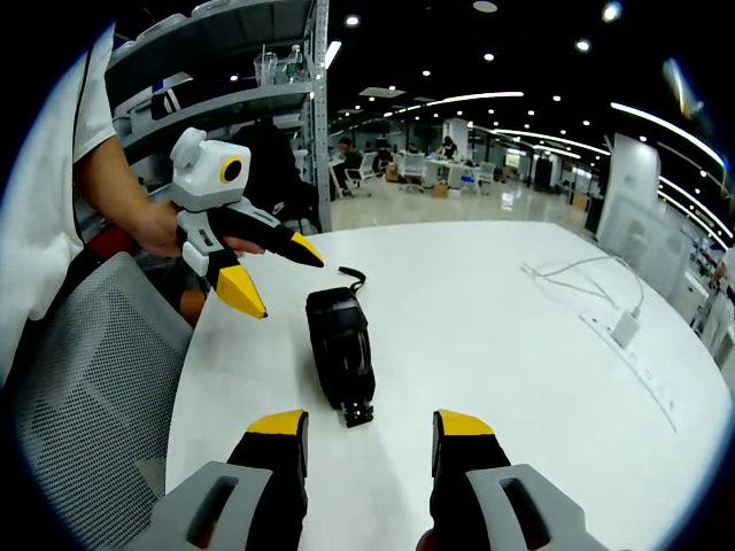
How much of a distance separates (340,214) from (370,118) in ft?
11.555

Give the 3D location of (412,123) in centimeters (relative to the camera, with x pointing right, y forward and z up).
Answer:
(101.1, 468.9, 398.0)

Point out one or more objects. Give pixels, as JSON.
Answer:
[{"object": "grey mesh chair", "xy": [93, 379]}]

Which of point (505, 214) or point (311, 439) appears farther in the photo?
point (505, 214)

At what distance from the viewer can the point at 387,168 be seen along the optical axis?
446.5 cm

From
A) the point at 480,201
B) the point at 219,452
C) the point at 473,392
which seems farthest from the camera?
the point at 480,201

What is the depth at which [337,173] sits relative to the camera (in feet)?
12.280

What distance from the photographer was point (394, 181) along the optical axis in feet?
14.855

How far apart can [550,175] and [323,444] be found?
6685mm

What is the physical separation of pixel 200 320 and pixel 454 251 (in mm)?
468

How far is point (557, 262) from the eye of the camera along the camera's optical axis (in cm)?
45.5

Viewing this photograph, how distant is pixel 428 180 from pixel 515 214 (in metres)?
1.676

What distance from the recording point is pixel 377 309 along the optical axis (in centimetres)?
31.4

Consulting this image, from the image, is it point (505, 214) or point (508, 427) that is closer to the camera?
point (508, 427)

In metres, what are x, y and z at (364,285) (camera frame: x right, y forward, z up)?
(-0.008, 0.360, 0.010)

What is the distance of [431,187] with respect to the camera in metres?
4.063

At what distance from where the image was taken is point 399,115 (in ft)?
15.148

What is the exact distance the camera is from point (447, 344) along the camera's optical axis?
262 millimetres
